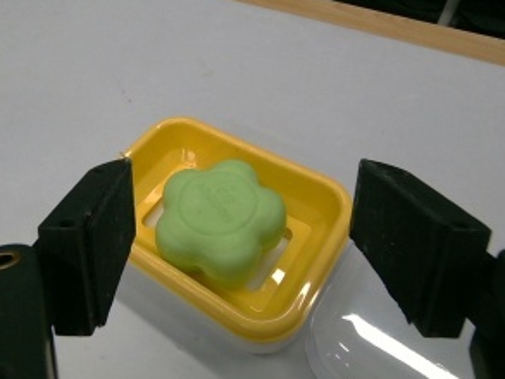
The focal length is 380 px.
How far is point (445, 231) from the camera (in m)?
0.07
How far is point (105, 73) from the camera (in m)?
0.34
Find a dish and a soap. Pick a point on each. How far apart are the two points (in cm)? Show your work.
Dish: at (316, 198), depth ≈ 20.4 cm
Soap: at (221, 216), depth ≈ 17.7 cm
Difference in the image plane ≈ 5.3 cm
Depth difference = 20.4 - 17.7 = 2.7 cm
Distance = sqrt(difference in the image plane^2 + depth difference^2) = sqrt(5.3^2 + 2.7^2) = 5.9 cm
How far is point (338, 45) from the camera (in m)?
0.34
